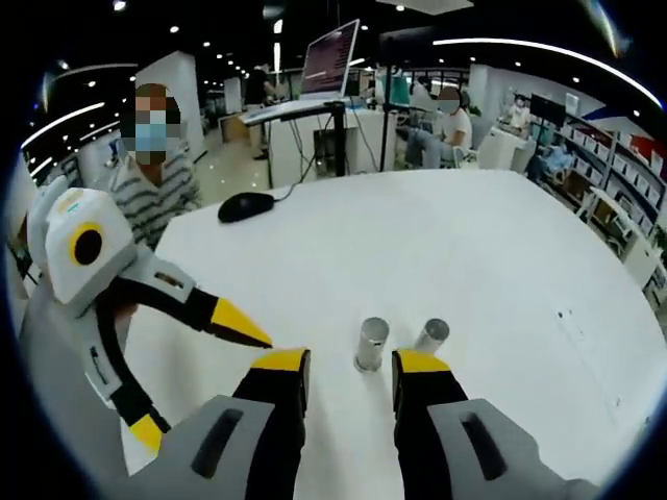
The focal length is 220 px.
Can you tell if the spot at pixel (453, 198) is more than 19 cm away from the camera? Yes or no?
Yes.

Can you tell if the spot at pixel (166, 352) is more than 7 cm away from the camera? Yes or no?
Yes.

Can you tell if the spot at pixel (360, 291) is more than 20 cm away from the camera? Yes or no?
Yes.

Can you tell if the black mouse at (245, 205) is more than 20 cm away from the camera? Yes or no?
Yes.

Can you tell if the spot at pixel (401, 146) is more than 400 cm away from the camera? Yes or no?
No.

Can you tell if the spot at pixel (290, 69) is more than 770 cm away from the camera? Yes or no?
No.

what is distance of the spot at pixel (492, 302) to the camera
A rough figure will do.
23 cm.

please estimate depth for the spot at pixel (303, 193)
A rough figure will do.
43 cm.

